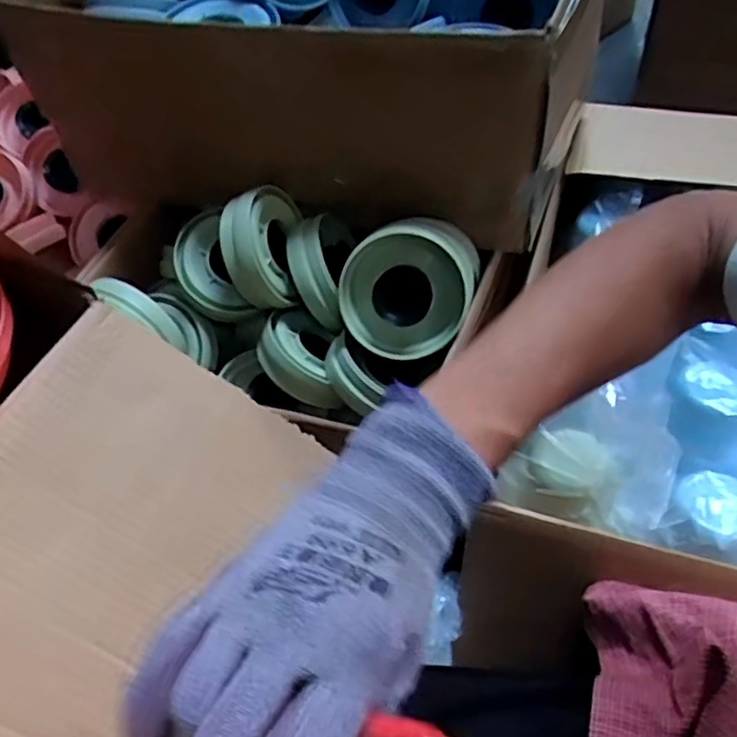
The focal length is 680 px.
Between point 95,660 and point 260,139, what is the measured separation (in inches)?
20.85

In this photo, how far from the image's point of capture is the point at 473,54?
0.592m

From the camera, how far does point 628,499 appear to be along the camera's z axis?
2.035ft

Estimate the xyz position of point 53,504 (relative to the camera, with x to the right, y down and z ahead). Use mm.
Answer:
(-223, 96, 481)

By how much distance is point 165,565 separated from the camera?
505 mm

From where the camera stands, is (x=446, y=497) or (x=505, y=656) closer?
(x=446, y=497)

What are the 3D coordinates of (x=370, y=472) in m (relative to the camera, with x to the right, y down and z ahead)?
(0.001, 0.041, 0.271)

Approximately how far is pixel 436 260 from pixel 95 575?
0.419 m

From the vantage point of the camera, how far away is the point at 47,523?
475mm

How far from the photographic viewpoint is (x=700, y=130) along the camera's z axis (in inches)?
39.90

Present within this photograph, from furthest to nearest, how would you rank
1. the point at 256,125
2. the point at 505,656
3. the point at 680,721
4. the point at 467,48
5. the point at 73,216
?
1. the point at 73,216
2. the point at 256,125
3. the point at 505,656
4. the point at 467,48
5. the point at 680,721

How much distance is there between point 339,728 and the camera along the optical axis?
0.676 feet

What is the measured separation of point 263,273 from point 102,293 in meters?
0.165

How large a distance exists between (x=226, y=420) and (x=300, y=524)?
0.333m

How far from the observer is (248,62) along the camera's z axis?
653 mm

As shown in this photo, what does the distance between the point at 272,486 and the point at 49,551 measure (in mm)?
174

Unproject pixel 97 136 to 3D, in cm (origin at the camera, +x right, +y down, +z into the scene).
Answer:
(-33.0, -28.2, 82.8)

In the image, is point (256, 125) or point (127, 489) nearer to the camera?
point (127, 489)

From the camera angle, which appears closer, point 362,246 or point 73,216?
point 362,246

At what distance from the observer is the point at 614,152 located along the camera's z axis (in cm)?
107.7

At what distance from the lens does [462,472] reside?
0.900ft

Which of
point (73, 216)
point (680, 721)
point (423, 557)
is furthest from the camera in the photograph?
point (73, 216)

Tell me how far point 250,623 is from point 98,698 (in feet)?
0.950
